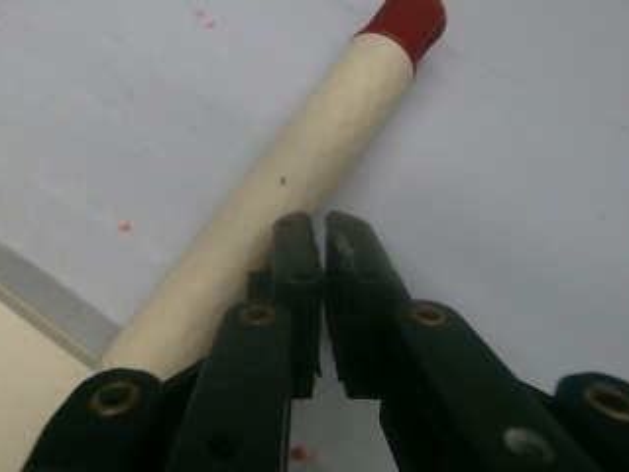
nearer the camera, the point at [26, 443] or the red cap at [405, 22] = the point at [26, 443]
the point at [360, 183] z-depth = 13.6 cm
the point at [449, 417] compared to the point at [177, 162], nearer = the point at [449, 417]
deeper of the point at [44, 404] and the point at [370, 140] = the point at [370, 140]
the point at [413, 360] z distance from camera = 6.2 cm
